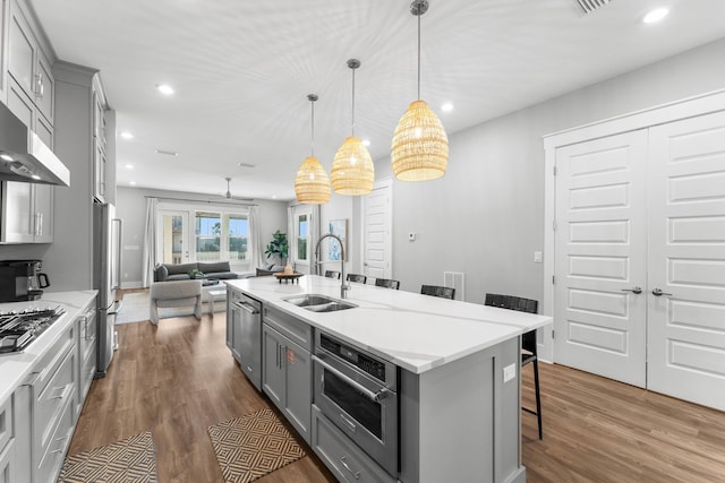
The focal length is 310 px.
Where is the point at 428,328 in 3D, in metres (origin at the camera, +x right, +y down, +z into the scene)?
(0.35, 0.46, 1.60)

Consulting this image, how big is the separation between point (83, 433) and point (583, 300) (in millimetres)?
4342

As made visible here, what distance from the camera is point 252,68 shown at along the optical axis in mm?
2746

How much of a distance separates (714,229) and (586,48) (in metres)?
1.74

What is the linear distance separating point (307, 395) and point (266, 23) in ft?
8.32

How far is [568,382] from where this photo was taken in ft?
9.34

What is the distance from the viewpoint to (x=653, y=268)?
2.67 metres

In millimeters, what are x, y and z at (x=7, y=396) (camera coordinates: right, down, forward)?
(-1093, 478, 941)

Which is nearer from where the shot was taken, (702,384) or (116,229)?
(702,384)

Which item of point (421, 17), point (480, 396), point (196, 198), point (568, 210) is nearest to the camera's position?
point (480, 396)

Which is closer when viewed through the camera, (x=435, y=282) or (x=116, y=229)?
(x=116, y=229)

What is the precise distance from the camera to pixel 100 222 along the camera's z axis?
2.88 meters

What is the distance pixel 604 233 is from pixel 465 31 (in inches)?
89.4

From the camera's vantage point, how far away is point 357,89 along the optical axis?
3.15 metres

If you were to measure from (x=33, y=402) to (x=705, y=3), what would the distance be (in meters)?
4.28

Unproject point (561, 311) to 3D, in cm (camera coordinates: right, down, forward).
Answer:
(208, 74, 321)

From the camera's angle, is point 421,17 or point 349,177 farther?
point 349,177

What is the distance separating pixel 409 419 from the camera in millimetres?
1205

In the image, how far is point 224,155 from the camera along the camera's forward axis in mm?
5480

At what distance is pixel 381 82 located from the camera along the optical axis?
2.98 meters

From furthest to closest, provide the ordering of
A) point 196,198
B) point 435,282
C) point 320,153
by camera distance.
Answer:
point 196,198 > point 320,153 > point 435,282

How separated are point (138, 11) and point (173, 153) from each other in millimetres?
3659

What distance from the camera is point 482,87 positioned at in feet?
10.1
